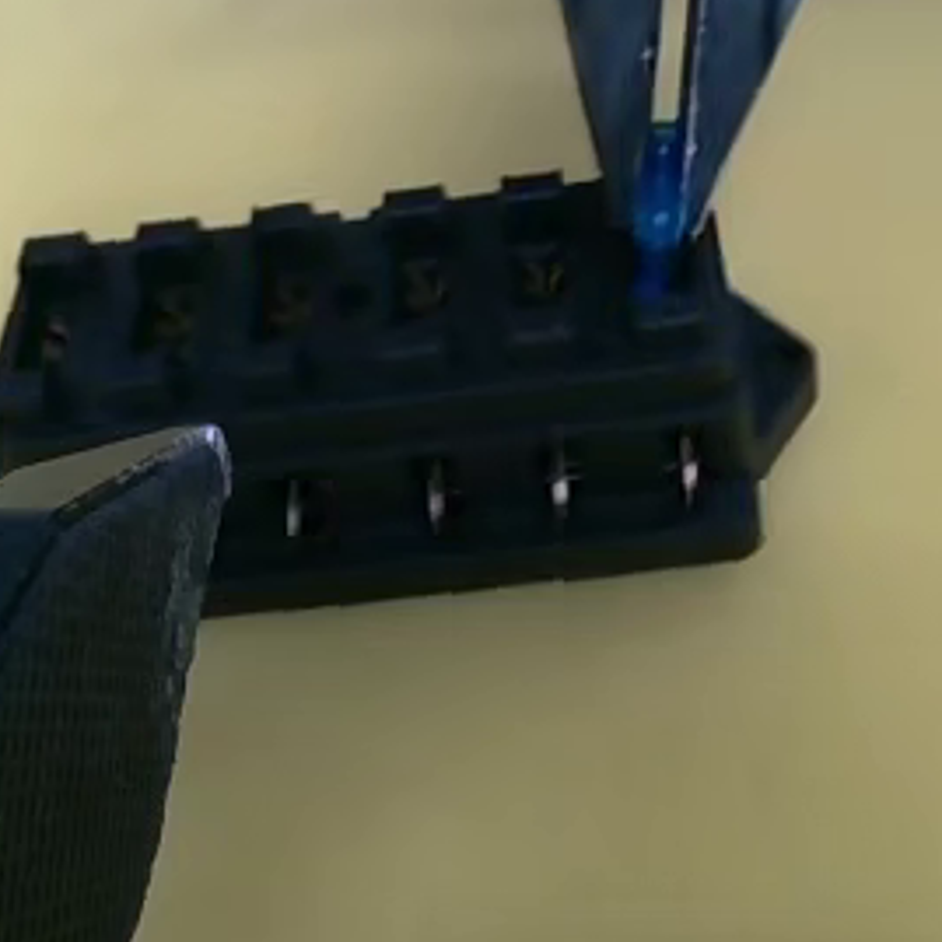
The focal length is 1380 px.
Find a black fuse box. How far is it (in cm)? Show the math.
Pixel: (460, 400)
Edge pixels: (373, 216), (413, 592)
Apparent span = sqrt((413 - 373)^2 + (592 - 216)^2) = 378 px
Real span ≈ 4.6 cm
Depth = focal length * real span / apparent span = 1380 * 4.6 / 378 = 16.8 cm
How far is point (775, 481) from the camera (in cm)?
17.4
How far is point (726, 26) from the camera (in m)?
0.148
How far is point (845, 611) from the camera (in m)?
0.160
